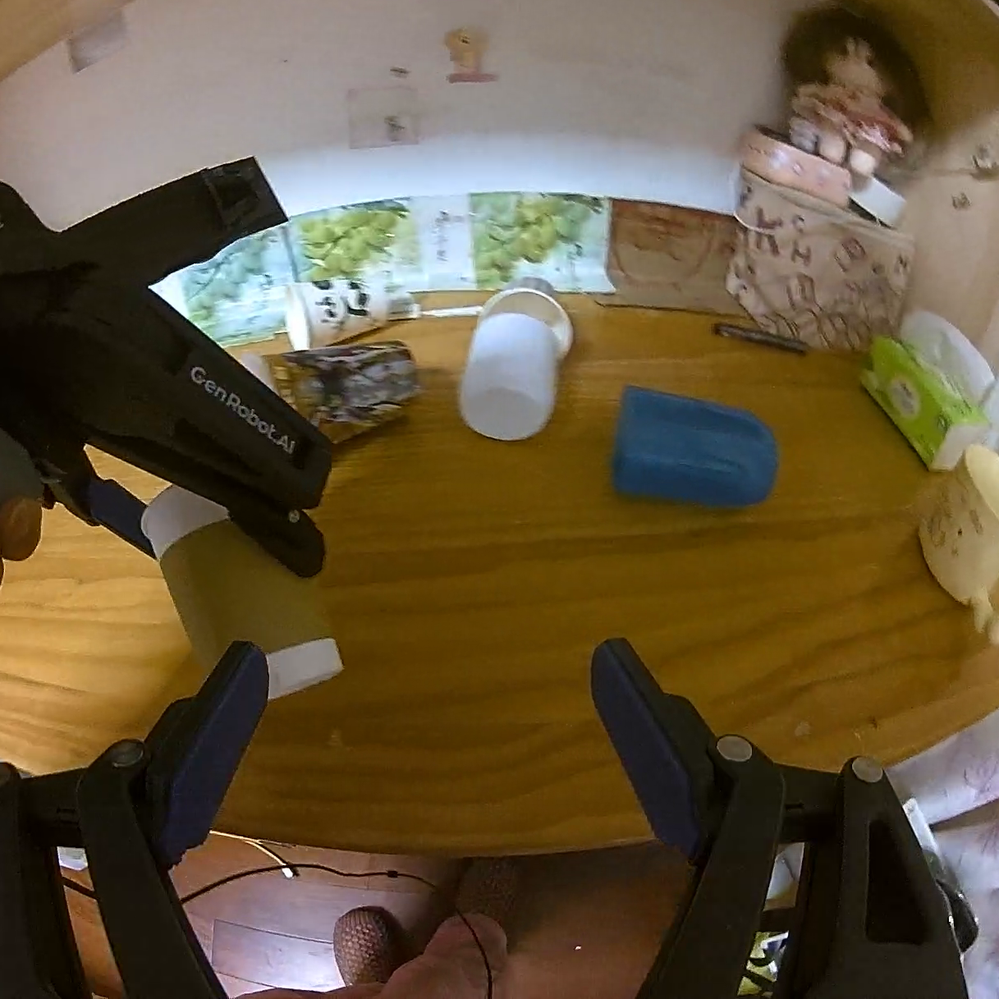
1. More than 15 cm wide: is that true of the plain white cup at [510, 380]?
No.
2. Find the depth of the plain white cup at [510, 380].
About 31.0 cm.
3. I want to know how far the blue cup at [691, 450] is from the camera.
About 25.8 cm.
